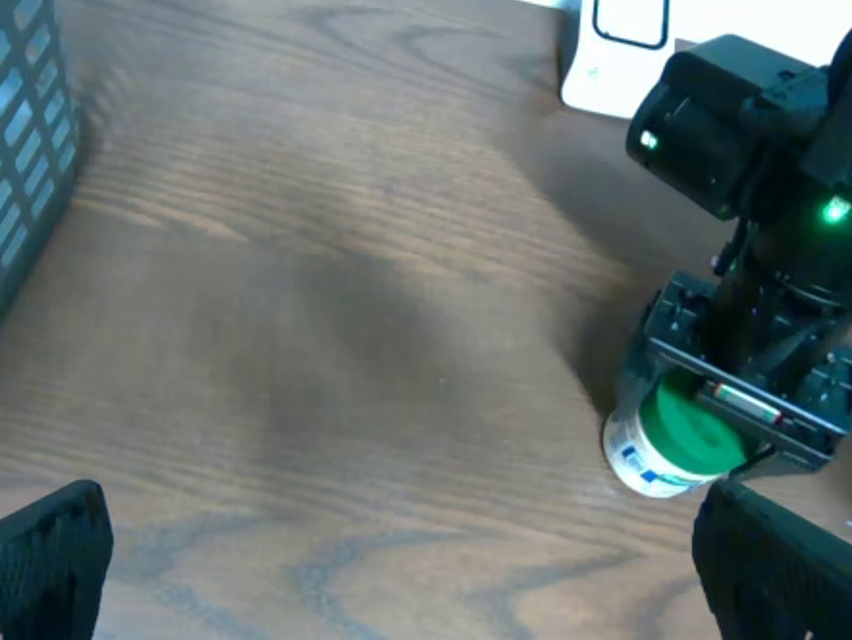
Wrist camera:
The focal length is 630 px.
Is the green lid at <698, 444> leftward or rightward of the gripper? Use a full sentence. The side of the gripper that the green lid at <698, 444> is on is the right.
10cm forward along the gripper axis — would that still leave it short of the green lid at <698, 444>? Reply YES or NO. YES
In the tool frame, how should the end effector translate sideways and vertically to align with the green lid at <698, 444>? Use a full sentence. The alignment correction needed for the green lid at <698, 444> in the gripper's frame is 16.8cm right and 15.7cm down.
